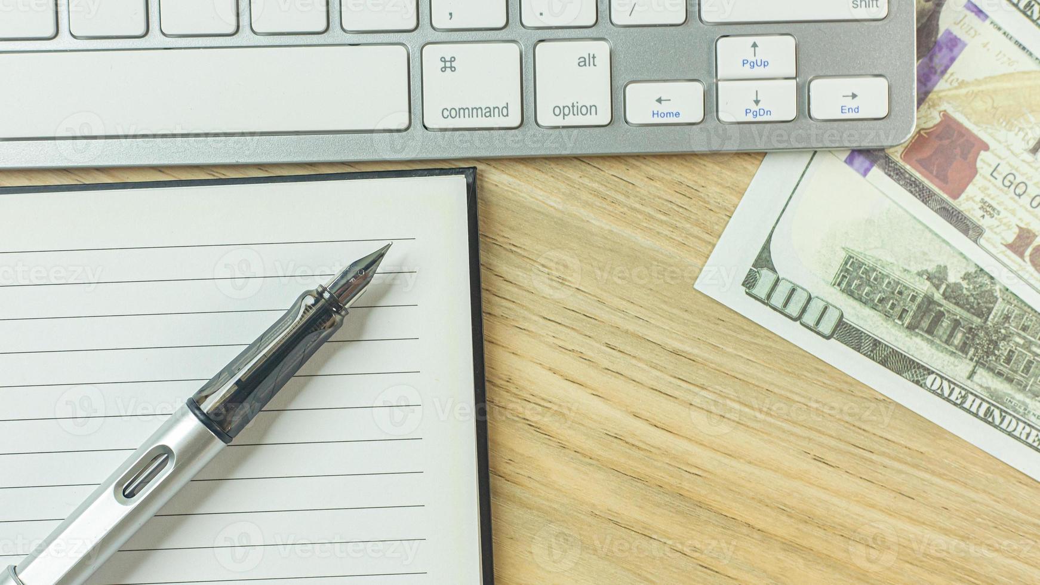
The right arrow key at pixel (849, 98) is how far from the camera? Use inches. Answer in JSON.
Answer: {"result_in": 5.6}
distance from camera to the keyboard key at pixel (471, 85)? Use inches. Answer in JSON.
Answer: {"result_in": 5.5}
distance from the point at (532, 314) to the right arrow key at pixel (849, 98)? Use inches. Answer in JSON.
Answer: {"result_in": 2.9}
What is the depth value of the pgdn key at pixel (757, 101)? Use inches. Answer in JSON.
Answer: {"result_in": 5.6}
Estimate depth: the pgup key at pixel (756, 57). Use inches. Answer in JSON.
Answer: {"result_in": 5.5}
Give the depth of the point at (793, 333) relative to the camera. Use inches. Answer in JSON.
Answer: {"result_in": 5.8}
